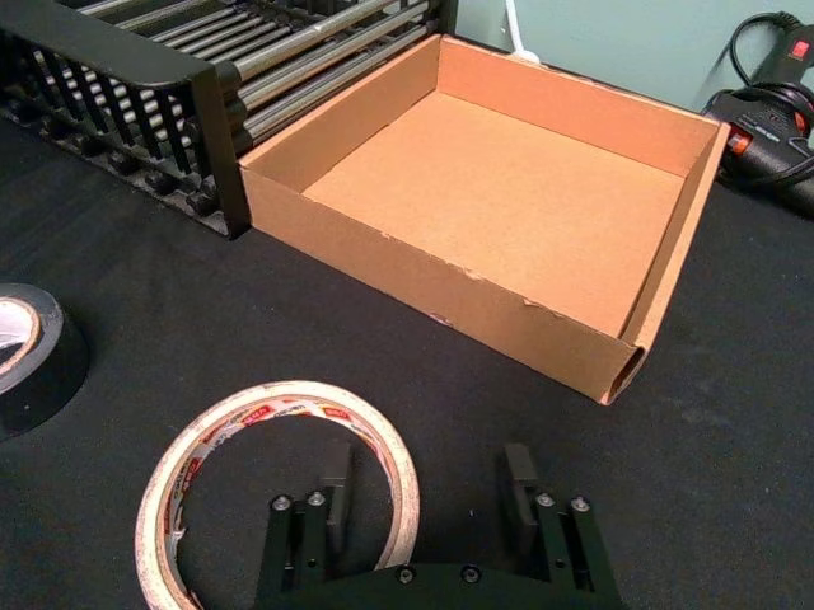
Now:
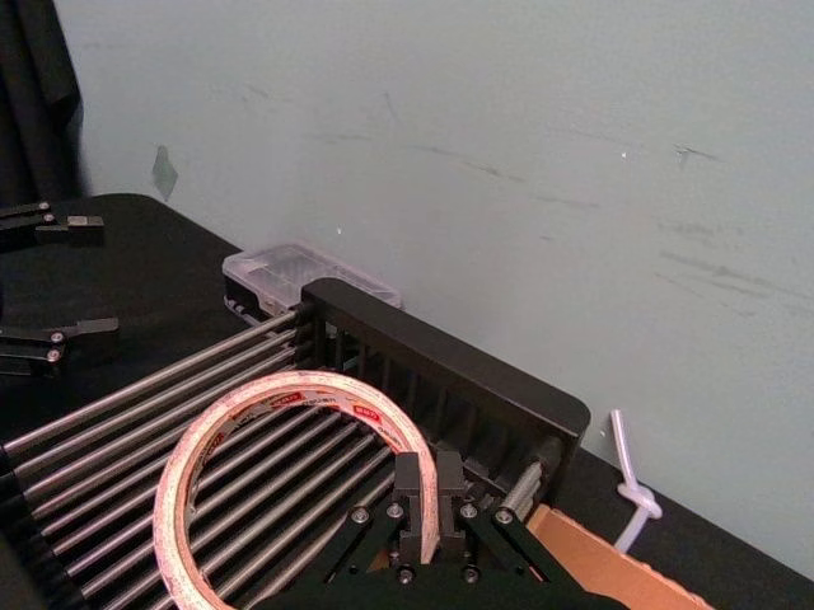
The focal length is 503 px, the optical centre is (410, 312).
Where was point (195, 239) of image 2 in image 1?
out of view
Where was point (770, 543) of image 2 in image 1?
[626, 80]
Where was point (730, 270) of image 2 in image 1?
out of view
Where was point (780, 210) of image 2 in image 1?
out of view
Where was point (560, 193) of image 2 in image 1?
out of view
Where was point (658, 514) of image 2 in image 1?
[540, 64]
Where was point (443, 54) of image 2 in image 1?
out of view
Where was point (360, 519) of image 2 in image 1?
on the gripper
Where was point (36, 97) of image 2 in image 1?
out of view
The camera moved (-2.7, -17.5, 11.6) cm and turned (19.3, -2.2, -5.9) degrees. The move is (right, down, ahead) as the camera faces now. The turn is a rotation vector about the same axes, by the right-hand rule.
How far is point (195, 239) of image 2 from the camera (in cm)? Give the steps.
Match in image 1: out of view, so can't triangulate
Depth by eye ≈ 62.2 cm
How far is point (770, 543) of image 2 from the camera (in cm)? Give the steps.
Match in image 1: (626, 80)
Lens distortion: small
Without the rotation = (626, 80) rotated by (-19.3, 2.2, 5.9) degrees = (643, 284)
Parallax in y = 284 − 543 = -259 px
Pixels from centre = 284 − 312 = -28 px
Depth = (focal length × move down − pixels from centre × move ahead) ÷ parallax = (503 × (-17.5) − (-28) × 11.6) ÷ (-259) = (-8802.5 − (-324.8)) ÷ (-259) = -8477.7 ÷ (-259) = 32.7 cm
